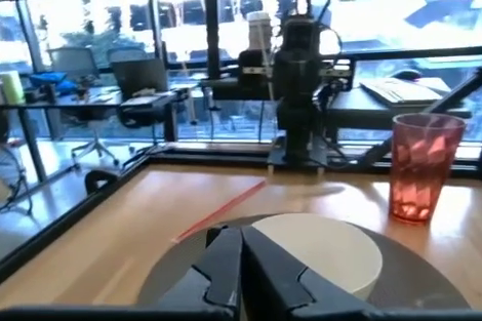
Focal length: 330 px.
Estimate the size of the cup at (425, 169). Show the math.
True span ≈ 16.9 cm
Opposite edges: (423, 222), (429, 114)
Span in pixels = √((429 - 423)² + (222 - 114)²) = 108 px
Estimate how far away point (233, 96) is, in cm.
113.1
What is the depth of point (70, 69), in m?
3.53
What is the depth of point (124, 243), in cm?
54.1
